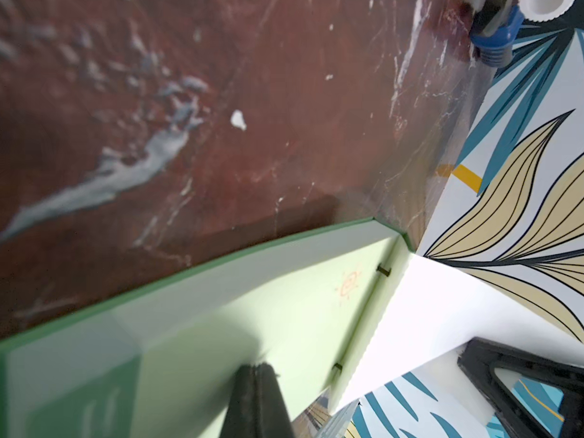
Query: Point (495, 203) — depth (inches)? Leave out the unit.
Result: 17.2
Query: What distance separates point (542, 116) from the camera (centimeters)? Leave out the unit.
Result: 40.2
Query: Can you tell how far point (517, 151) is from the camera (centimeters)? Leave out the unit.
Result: 41.8
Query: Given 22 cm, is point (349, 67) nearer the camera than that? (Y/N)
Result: Y
